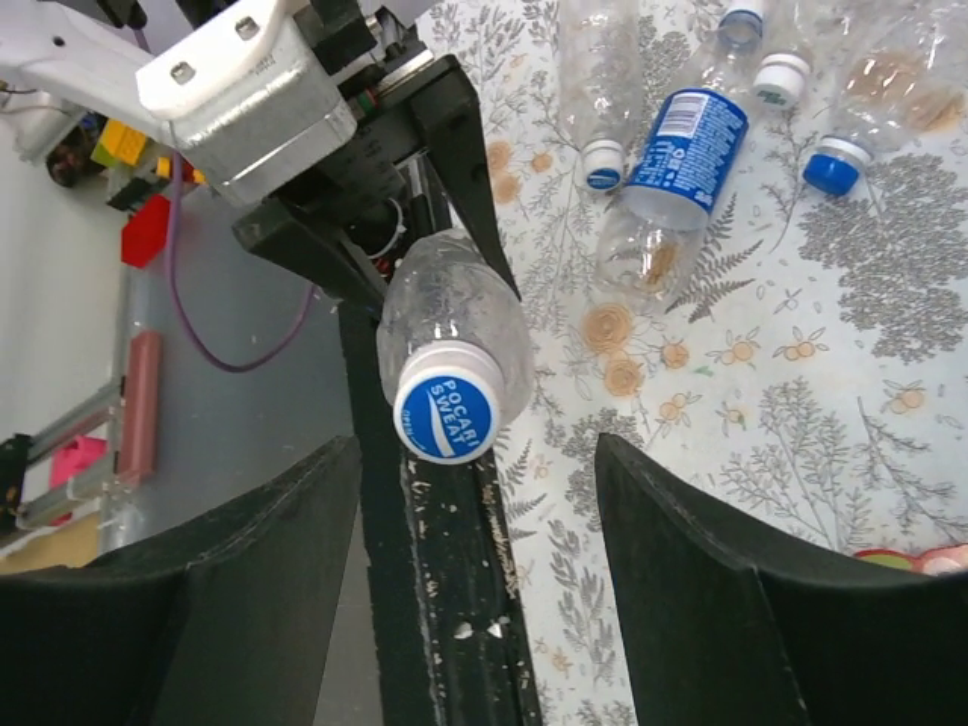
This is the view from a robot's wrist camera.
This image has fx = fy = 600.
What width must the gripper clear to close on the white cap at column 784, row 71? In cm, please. Best guess: 3.0 centimetres.
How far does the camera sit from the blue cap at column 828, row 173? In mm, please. Approximately 355 millimetres.
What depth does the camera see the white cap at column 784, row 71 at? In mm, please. Depth: 373 millimetres.
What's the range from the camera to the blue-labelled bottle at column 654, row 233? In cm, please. 41.5 centimetres from the camera.
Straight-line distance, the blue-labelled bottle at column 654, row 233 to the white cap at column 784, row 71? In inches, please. 4.9 inches or so.
